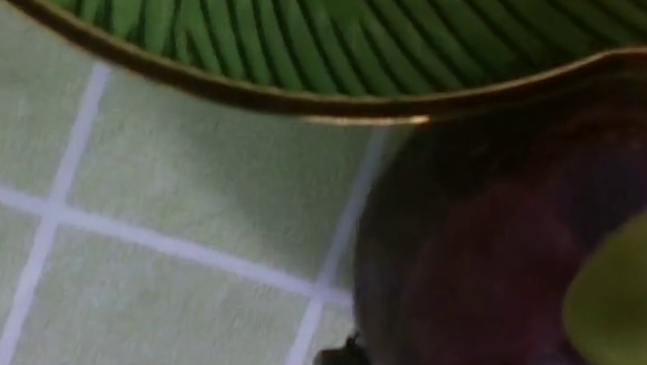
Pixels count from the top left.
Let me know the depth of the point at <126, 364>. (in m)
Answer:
0.170 m.
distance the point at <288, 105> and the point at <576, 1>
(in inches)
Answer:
1.8 in.
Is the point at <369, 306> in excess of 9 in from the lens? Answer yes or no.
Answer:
No.
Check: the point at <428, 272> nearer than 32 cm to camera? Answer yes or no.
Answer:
Yes.
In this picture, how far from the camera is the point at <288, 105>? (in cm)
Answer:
12.7 cm.
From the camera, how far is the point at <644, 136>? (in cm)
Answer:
12.9 cm.
